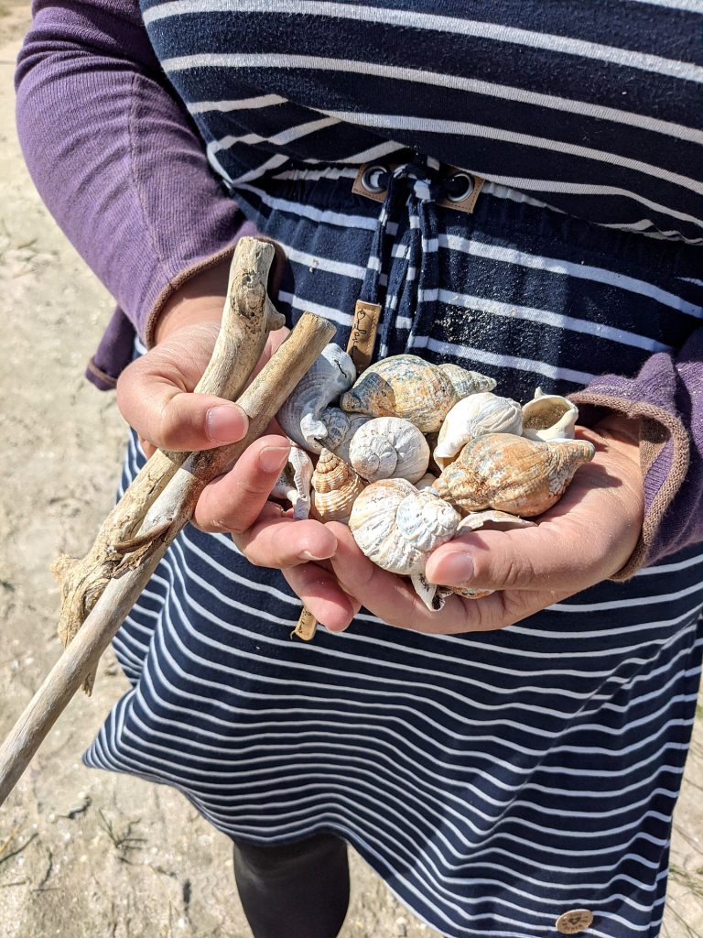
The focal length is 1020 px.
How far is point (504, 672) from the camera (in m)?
0.67
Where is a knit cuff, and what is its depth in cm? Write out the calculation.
Location: (652, 463)
Opposite edges: (638, 400), (646, 561)
Size in pixels = √((646 − 638)² + (561 − 400)²) = 161 px
Real size ≈ 9.0 cm
Depth = focal length × real size ÷ size in pixels = 1020 × 9.0 ÷ 161 = 57.0 cm
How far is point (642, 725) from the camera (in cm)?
70.9
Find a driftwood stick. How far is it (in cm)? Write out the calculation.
Location: (161, 466)
Opposite edges: (60, 635), (274, 248)
Size in pixels = √((274 − 60)² + (635 − 248)²) = 442 px
Real size ≈ 24.7 cm
Depth = focal length × real size ÷ size in pixels = 1020 × 24.7 ÷ 442 = 57.0 cm
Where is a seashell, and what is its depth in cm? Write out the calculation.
Location: (511, 473)
Opposite edges: (432, 485), (591, 458)
Size in pixels = √((591 − 432)² + (485 − 458)²) = 161 px
Real size ≈ 9.1 cm
Depth = focal length × real size ÷ size in pixels = 1020 × 9.1 ÷ 161 = 57.7 cm
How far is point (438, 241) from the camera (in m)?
0.58
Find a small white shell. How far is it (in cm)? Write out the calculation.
Location: (400, 524)
Opposite edges: (350, 518), (455, 530)
Size in pixels = √((455 − 350)² + (530 − 518)²) = 106 px
Real size ≈ 5.8 cm
Depth = focal length × real size ÷ size in pixels = 1020 × 5.8 ÷ 106 = 55.8 cm
